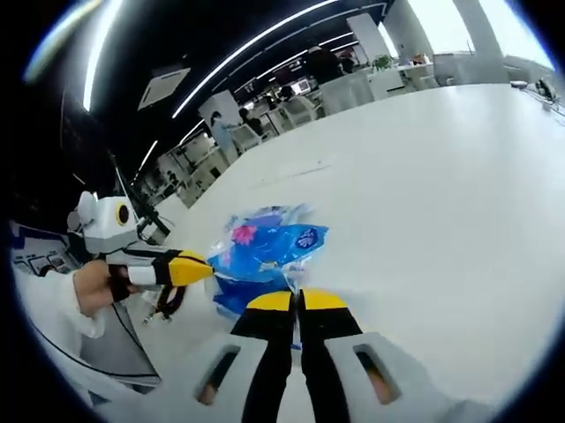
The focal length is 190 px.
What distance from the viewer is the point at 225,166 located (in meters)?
4.392

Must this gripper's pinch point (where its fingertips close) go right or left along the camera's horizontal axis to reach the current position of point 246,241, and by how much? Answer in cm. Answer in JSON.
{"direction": "left", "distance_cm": 5.9}

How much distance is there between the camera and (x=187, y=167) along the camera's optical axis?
16.088 ft

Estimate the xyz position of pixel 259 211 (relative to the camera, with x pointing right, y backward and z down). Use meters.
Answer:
(-0.071, -0.409, 0.013)

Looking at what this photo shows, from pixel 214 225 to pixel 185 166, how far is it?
17.732 ft

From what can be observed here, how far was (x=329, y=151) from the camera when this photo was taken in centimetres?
51.7

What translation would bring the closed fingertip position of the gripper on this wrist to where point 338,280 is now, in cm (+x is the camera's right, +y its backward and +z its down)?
(4.3, -7.5, 3.4)

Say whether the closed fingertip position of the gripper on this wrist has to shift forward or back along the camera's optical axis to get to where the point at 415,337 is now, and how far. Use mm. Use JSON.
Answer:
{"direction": "back", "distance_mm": 21}

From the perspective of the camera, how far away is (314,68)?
80.45 inches

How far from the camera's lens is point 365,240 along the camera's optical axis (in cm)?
22.9

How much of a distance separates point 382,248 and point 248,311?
18.0 cm

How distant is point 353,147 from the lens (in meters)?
0.459

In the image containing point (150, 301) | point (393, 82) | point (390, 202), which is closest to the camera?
point (390, 202)

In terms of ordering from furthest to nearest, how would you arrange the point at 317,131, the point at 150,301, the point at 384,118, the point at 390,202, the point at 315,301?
the point at 317,131, the point at 384,118, the point at 150,301, the point at 390,202, the point at 315,301

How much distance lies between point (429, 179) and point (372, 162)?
14.1cm

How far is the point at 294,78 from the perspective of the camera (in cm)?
283.0

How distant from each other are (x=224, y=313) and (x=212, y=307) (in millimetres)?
37

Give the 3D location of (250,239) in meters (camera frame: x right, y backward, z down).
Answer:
(-0.044, -0.188, 0.035)

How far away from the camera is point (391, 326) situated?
129mm

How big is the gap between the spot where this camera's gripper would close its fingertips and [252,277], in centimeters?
4.9

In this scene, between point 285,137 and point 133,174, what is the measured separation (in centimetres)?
573.7

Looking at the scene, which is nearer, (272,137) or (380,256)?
(380,256)

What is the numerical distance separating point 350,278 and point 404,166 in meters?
0.236

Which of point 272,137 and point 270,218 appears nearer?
point 270,218

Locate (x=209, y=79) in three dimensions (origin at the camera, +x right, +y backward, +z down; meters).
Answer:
(-2.097, -3.599, -3.187)

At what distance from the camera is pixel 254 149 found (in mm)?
1143
